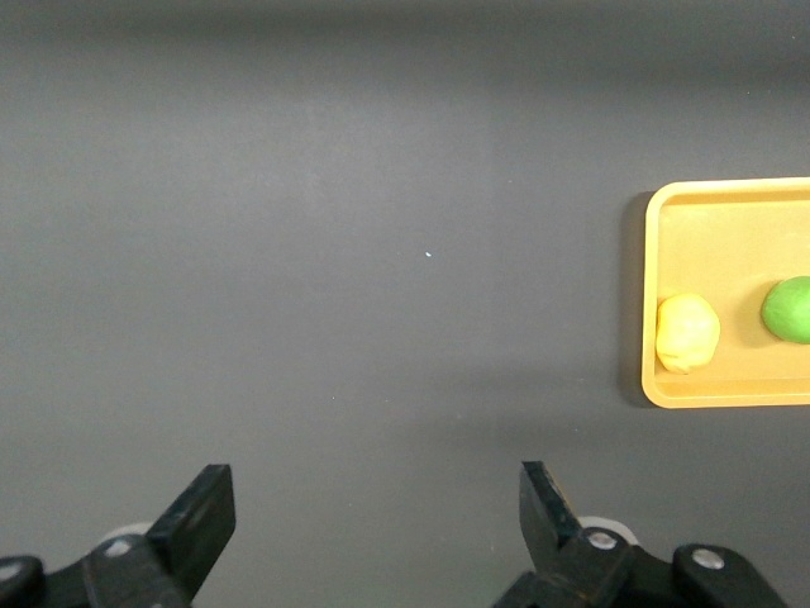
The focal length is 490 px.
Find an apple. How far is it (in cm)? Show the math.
Location: (789, 309)
Opposite edges: (785, 280), (785, 340)
Span in the image = 340 − 280 = 60 px
Actual span ≈ 6.9 cm
Distance from the camera = focal length × actual span ÷ span in the image = 490 × 6.9 ÷ 60 = 56.4 cm
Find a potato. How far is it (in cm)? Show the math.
Location: (687, 333)
Opposite edges: (688, 293), (688, 371)
Span in the image = 371 − 293 = 78 px
Actual span ≈ 8.9 cm
Distance from the camera = focal length × actual span ÷ span in the image = 490 × 8.9 ÷ 78 = 55.9 cm
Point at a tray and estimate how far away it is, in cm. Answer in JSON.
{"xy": [709, 222], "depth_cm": 57.9}
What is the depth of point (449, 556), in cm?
64.5
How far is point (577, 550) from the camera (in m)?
0.10
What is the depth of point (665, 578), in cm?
9.9
